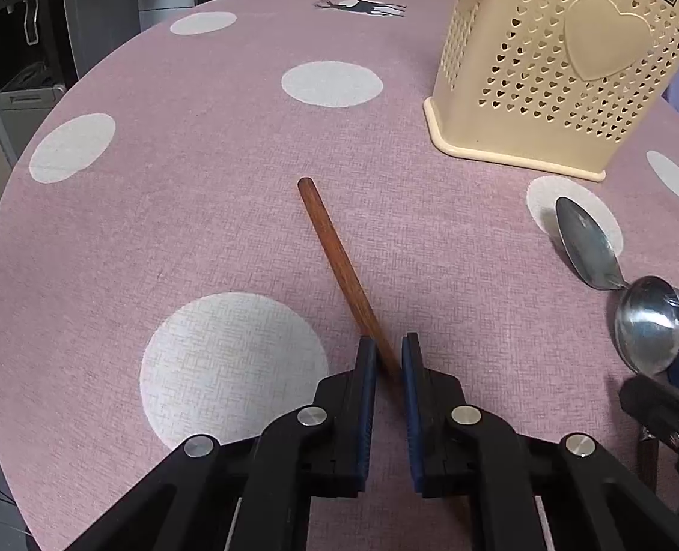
From where this photo was taken, how far away is the pink dotted table at pixel (178, 221)?
A: 6.2 inches B: 26.2 inches C: 12.8 inches D: 53.6 inches
Answer:
A: 6.2 inches
distance camera the cream perforated utensil holder at pixel (563, 71)
A: 11.6 inches B: 5.6 inches
Answer:
B: 5.6 inches
What's the camera's distance to the surface at (372, 188)?
A: 7.0 inches B: 4.0 inches
Answer:
A: 7.0 inches
Does the surface at (194, 344) lie farther from the camera than the surface at (199, 211)?
A: Yes B: No
Answer:
B: No
